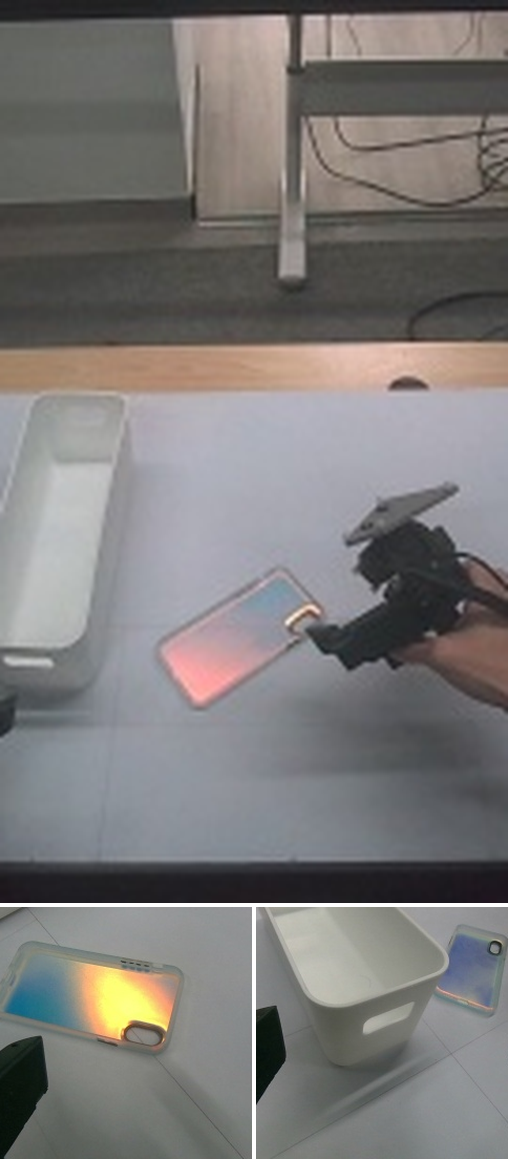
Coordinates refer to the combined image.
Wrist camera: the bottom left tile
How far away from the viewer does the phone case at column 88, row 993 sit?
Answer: Around 18.9cm.
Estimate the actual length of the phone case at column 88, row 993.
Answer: 14.9cm or so.
